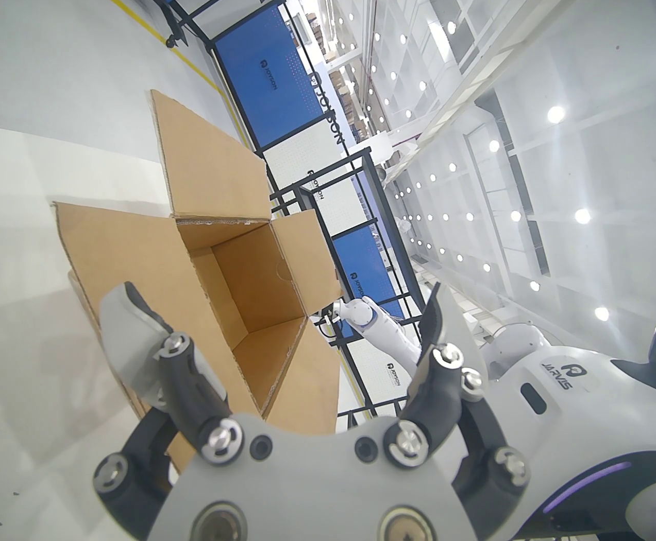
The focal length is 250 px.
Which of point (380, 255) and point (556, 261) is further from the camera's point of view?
point (556, 261)

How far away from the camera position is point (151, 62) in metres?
1.68

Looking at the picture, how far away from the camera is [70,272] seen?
9.74 inches

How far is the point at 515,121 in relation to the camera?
4.18m

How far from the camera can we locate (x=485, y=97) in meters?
4.40

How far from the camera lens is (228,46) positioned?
109.41 inches

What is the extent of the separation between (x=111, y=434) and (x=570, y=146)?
5.45 meters

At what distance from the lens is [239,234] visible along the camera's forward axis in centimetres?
51.3

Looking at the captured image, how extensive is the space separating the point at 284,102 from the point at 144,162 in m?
3.10

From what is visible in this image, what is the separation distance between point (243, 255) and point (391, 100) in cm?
690.2

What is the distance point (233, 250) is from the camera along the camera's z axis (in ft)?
1.77

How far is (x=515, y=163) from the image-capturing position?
4398mm

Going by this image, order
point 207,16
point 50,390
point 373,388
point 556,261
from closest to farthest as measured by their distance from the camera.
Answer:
point 50,390 → point 207,16 → point 373,388 → point 556,261

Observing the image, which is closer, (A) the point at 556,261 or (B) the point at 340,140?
(B) the point at 340,140

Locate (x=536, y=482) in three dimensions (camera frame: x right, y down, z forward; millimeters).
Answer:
(311, 313, 337)

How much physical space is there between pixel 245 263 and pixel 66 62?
1.53 m

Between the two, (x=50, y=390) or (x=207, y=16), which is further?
(x=207, y=16)

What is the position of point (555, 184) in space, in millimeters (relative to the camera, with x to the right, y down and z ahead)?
(3701, -1407, 3976)

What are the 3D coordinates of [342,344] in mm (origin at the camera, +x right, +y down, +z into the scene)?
(78, 386, 1294)

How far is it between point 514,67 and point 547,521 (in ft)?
18.48

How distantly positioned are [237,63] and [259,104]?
0.54 meters

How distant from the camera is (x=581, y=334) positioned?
4.32 m

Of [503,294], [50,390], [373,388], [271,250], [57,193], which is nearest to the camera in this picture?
[50,390]
